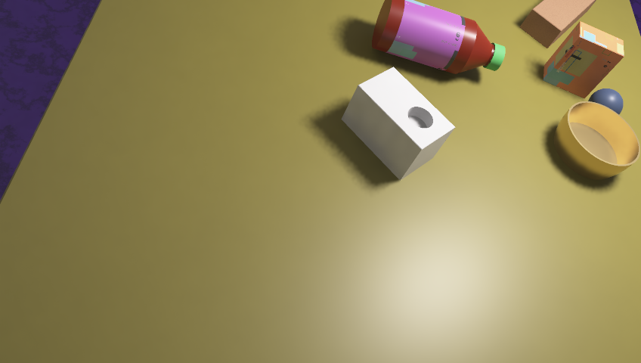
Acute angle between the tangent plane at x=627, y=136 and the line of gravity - 3 degrees
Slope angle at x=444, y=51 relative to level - 73 degrees
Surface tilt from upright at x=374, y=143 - 0 degrees
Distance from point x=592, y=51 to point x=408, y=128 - 30 centimetres
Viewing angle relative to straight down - 38 degrees
